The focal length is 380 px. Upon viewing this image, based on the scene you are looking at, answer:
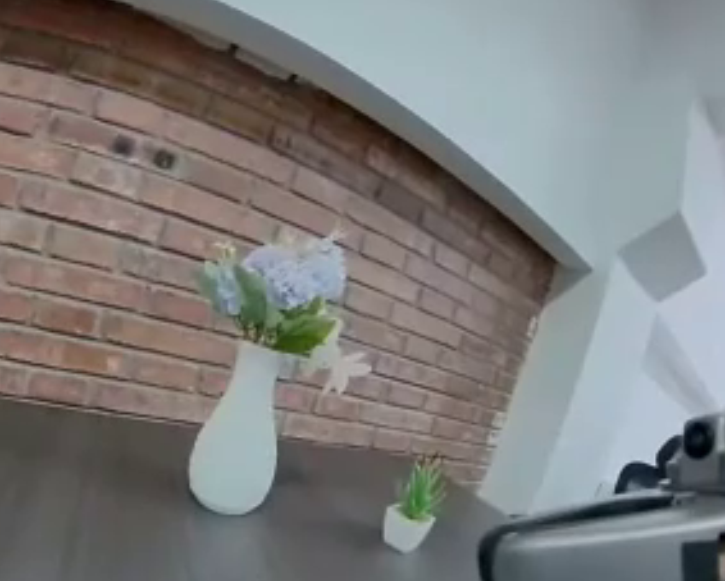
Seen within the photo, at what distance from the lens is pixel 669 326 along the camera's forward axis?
1474mm

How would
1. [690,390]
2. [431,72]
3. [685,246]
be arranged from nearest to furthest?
[431,72]
[685,246]
[690,390]

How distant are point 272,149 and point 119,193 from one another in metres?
0.284

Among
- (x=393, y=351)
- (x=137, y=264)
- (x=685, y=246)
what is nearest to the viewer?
(x=137, y=264)

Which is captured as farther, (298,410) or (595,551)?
(298,410)

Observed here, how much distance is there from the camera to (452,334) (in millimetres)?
999

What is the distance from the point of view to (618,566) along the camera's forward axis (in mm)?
80

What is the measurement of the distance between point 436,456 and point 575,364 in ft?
1.608

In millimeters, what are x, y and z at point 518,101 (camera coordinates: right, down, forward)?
(353, -461, 897)

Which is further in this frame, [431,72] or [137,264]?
[431,72]

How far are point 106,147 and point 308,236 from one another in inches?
15.52

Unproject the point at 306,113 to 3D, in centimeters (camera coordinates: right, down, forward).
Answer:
(-10.8, -35.2, 78.4)

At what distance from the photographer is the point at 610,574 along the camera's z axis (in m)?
0.080

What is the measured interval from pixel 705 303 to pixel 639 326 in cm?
119.3

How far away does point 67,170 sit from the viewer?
1.875ft

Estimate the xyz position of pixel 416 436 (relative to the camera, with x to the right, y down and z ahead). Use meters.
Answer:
(0.143, 0.374, 0.951)

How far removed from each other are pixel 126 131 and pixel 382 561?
2.519ft

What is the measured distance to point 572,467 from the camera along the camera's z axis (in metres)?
1.029

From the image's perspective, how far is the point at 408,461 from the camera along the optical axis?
0.860m

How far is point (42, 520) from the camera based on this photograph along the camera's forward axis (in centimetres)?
25.5

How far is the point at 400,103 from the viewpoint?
732mm

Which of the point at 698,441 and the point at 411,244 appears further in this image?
the point at 411,244

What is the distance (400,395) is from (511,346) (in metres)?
0.426
